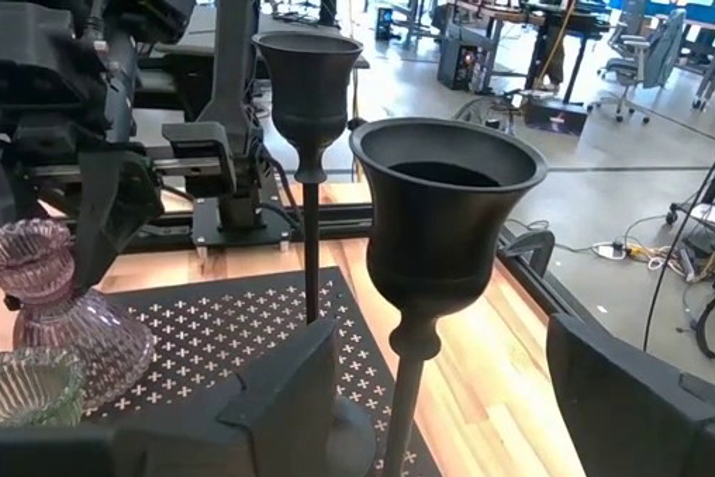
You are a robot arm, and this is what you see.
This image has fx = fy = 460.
What about the black holder at (425, 199), within 0.03 meters of the jaw tips?
no
